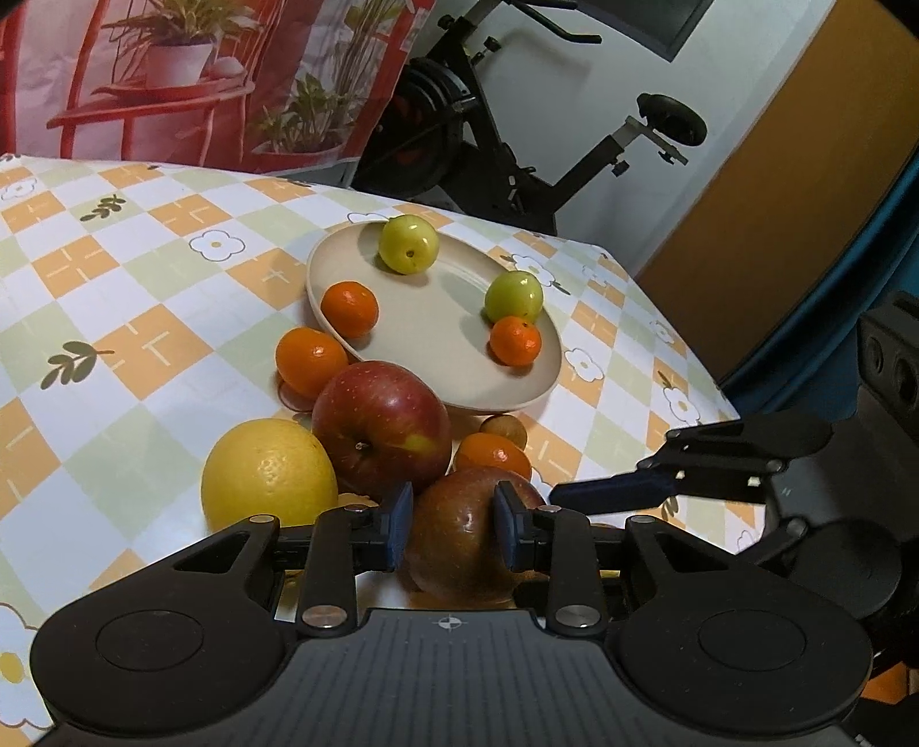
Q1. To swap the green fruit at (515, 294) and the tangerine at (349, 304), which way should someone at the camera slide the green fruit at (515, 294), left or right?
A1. Left

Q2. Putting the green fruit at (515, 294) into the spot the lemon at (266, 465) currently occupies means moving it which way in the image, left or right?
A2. Left

